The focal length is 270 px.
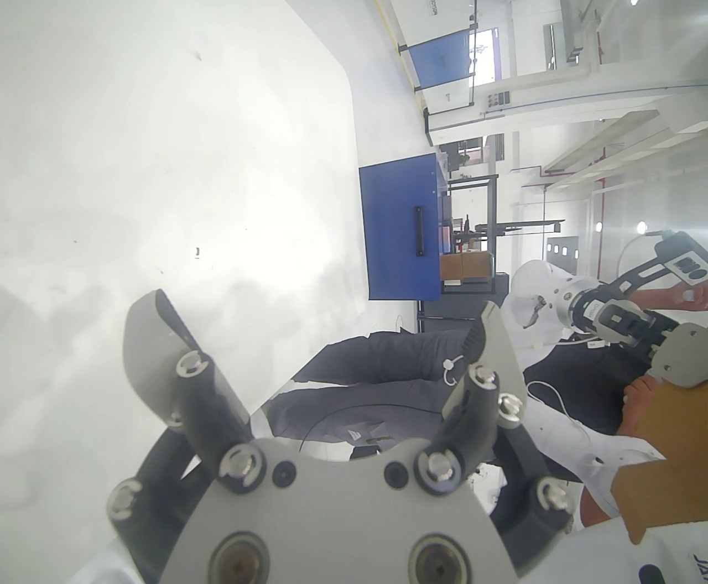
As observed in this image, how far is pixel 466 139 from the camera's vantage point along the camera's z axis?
540.0cm

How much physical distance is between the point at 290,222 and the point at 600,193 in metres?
8.135

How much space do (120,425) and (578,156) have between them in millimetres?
8145

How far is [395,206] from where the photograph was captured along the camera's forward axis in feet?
2.390

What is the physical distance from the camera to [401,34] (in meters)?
3.634

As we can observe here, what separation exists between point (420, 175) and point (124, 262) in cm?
69.5

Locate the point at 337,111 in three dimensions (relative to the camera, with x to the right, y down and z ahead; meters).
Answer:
(-0.015, -0.400, 0.577)

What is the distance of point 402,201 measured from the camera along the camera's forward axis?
0.725m

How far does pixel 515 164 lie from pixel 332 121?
7.425 meters

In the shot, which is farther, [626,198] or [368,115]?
[626,198]

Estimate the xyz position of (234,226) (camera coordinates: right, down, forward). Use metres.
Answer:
(-0.130, -0.078, 0.315)

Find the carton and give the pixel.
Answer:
(675,437)

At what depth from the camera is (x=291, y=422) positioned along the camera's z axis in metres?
1.052

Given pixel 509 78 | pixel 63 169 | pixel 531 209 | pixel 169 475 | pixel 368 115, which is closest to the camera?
pixel 169 475

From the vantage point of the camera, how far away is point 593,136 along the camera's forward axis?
479.6cm

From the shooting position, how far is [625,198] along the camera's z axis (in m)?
4.995

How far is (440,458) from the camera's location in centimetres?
6.1

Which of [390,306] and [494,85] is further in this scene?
[494,85]
